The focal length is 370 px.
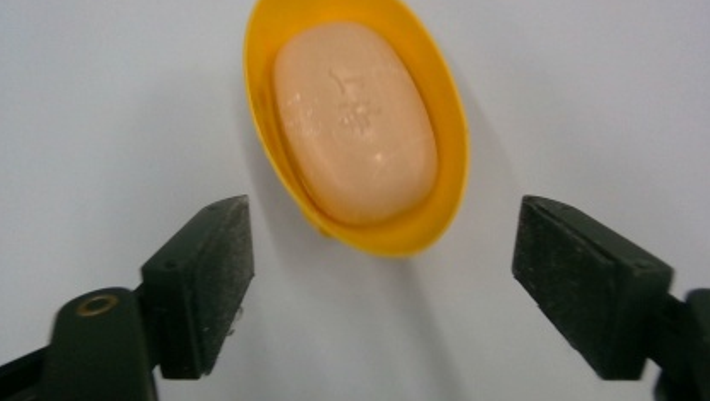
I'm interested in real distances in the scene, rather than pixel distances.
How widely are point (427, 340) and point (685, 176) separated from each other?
15.3 cm

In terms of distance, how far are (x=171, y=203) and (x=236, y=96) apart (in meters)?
0.066

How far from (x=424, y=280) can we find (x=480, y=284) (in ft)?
0.084

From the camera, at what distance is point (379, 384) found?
0.520ft

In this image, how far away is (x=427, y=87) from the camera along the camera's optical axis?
170 millimetres

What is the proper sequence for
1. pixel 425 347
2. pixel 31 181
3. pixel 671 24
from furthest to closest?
pixel 671 24, pixel 31 181, pixel 425 347

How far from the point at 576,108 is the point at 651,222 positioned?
6.7cm

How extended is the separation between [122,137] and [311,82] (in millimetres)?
114

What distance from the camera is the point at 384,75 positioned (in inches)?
6.09

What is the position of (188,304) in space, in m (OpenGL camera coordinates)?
(-0.029, -0.018, -0.065)

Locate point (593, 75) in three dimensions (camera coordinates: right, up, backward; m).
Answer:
(0.130, 0.068, -0.201)

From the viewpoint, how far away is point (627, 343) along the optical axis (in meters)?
0.066

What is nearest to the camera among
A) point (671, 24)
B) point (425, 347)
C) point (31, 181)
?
point (425, 347)

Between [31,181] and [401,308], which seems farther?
[31,181]

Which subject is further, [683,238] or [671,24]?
[671,24]

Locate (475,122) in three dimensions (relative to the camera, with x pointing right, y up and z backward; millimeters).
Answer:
(63, 41, -194)

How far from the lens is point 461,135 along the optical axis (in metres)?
0.159

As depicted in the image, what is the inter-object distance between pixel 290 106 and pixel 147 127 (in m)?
0.096

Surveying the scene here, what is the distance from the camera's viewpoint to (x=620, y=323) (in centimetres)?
6.5

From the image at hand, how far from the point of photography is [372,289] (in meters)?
0.169

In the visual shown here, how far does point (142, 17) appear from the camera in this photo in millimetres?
218

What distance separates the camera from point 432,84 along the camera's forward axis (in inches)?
6.69
